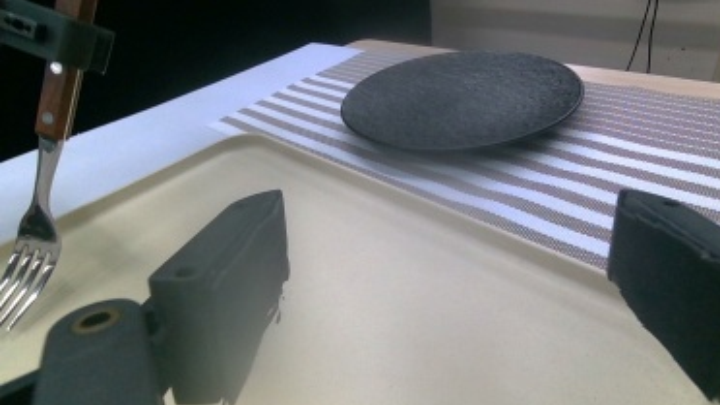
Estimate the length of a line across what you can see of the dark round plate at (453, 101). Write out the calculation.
Physical size: about 19.9 cm
Edges: (343, 101), (579, 101)
Apparent size = 579 - 343 = 236 px
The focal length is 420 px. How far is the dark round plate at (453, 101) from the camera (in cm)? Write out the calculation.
Depth = focal length * physical size / apparent size = 420 * 19.9 / 236 = 35.4 cm
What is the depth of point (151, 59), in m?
0.750
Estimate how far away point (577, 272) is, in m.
0.201
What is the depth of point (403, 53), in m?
0.548
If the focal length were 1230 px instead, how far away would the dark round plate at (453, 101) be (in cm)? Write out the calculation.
Depth = focal length * physical size / apparent size = 1230 * 19.9 / 236 = 103.7 cm
